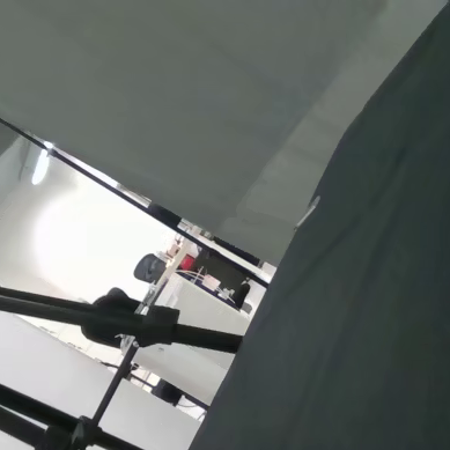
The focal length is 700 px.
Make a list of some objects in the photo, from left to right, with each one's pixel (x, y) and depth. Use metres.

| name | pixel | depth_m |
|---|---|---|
| fluorescent ceiling light | [43, 161] | 7.132 |
| white desk | [199, 373] | 2.722 |

